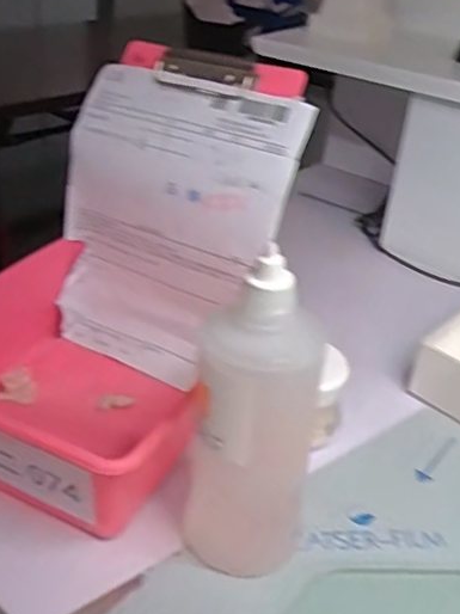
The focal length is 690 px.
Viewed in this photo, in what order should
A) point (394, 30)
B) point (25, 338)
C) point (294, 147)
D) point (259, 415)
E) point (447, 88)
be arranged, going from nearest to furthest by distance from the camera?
1. point (259, 415)
2. point (294, 147)
3. point (25, 338)
4. point (447, 88)
5. point (394, 30)

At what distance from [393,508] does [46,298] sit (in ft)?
0.86

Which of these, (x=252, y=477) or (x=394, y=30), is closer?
(x=252, y=477)

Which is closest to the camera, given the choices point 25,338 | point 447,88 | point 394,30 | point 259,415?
point 259,415

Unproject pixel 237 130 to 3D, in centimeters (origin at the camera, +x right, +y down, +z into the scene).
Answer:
(0.4, -11.1, 43.0)

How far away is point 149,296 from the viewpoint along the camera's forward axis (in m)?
0.47

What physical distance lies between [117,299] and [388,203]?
277 millimetres

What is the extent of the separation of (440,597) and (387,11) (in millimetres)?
546

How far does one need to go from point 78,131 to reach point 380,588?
1.067ft

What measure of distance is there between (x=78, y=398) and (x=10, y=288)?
8.5cm

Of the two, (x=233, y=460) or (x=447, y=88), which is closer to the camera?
(x=233, y=460)

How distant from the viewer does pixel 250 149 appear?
42.6 cm

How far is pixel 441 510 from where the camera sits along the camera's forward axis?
0.39 meters

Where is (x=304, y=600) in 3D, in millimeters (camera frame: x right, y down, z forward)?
(34, 135, 331)

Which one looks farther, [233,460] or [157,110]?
[157,110]

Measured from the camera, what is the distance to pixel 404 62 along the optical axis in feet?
2.25

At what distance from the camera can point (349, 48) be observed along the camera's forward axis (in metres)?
0.68

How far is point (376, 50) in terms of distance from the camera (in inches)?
26.95

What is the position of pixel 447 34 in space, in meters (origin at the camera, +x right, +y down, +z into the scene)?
(0.214, -0.269, 0.673)

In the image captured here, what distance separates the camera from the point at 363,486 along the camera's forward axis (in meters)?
0.39

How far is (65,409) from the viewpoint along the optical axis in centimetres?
43.0

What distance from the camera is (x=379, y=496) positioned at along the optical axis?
39.0 cm

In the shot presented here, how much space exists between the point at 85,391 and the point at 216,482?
0.15 m
